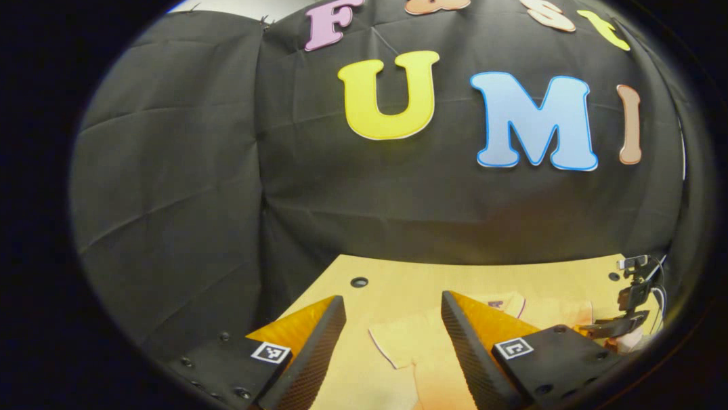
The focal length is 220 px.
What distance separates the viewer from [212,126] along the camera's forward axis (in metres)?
0.681

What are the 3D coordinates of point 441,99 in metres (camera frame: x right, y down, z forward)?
(0.236, -0.381, 0.582)

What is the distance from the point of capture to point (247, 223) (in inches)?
34.59

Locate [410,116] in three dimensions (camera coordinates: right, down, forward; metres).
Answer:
(0.140, -0.322, 0.626)

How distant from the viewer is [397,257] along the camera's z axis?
768 mm

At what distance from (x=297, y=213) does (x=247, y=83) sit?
30.47 inches

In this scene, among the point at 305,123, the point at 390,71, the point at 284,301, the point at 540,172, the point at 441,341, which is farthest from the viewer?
the point at 284,301

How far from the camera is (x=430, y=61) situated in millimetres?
554

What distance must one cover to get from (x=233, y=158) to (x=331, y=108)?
0.487m

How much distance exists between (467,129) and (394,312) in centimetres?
64.5

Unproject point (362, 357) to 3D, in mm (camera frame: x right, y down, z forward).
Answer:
(-18, 390, 375)

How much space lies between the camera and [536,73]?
39.6 centimetres

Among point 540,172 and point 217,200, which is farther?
point 217,200

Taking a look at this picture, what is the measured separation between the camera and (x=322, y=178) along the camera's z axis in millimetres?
810

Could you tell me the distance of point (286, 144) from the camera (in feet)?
2.792

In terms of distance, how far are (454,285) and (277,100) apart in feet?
3.608

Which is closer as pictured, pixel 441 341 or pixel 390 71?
pixel 441 341

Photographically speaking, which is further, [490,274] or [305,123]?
[305,123]

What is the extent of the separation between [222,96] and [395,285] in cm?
109.4

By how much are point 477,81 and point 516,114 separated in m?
0.168

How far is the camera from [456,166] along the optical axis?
61.3 centimetres

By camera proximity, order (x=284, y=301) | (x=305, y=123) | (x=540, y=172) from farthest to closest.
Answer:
(x=284, y=301)
(x=305, y=123)
(x=540, y=172)

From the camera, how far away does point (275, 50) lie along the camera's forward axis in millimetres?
782
